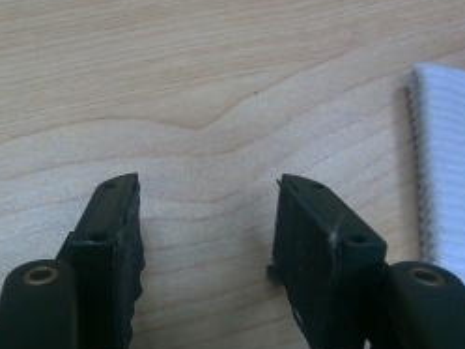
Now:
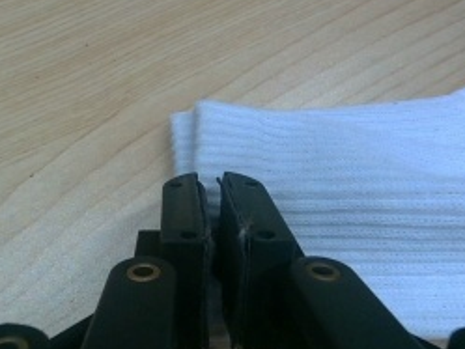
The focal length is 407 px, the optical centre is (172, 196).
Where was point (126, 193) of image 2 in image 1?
[355, 132]
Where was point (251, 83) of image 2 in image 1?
out of view
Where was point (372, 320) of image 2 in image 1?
on the gripper
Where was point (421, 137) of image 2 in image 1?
out of view
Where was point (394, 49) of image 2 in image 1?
out of view
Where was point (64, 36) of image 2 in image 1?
out of view
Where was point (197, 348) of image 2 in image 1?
on the gripper
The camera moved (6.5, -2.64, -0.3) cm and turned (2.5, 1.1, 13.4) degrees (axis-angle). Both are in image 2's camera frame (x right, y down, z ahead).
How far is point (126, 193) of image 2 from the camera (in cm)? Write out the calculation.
Same point in image 1: (355, 132)
Lens distortion: small
With the camera's turn undone = (355, 132) rotated by (-2.5, -1.1, -13.4) degrees = (327, 111)
Disparity in x = 327 - 126 = 201 px
Pixels from centre = 327 - 172 = 155 px
Depth = (focal length * move right - pixels from centre * move ahead) / disparity = (407 * 6.5 - 155 * (-0.3)) / 201 = (2645.5 - (-46.5)) / 201 = 2692 / 201 = 13.4 cm
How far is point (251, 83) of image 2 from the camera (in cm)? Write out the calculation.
Same point in image 1: out of view, so can't triangulate
Depth ≈ 14.9 cm
